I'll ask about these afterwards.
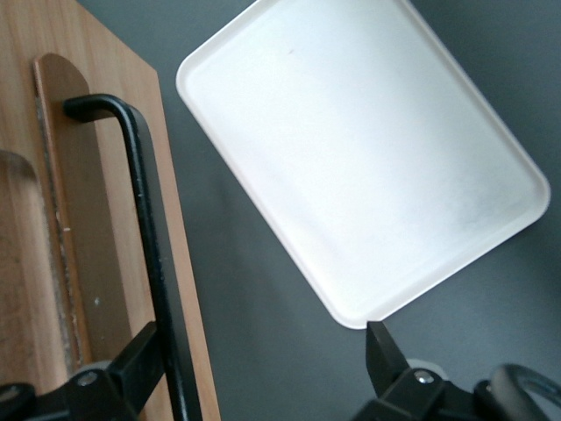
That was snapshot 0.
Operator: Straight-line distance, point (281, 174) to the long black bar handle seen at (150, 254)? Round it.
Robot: 27cm
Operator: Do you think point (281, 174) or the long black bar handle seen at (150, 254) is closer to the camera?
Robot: The long black bar handle seen at (150, 254)
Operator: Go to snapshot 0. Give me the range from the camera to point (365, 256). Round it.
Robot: 39cm
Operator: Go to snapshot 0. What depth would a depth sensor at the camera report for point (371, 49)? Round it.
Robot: 38cm
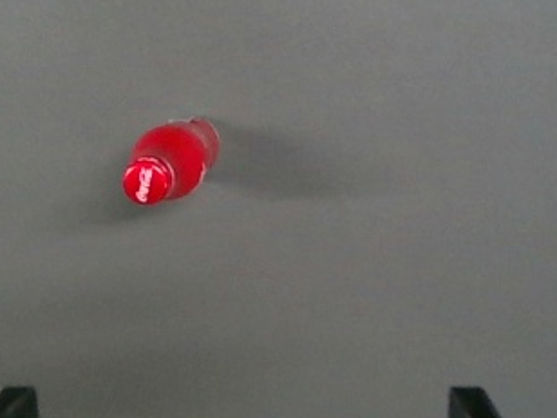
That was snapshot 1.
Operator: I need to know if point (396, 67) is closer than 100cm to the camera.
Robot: Yes
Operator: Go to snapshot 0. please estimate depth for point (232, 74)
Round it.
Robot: 40cm
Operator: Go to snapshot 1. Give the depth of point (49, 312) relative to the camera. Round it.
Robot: 63cm
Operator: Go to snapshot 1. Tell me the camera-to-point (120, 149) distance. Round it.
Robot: 60cm
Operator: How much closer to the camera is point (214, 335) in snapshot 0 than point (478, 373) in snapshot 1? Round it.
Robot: 23cm
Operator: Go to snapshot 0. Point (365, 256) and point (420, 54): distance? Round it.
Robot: 23cm
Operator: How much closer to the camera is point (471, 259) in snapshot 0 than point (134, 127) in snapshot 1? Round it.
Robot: 22cm
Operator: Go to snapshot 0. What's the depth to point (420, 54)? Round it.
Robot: 37cm
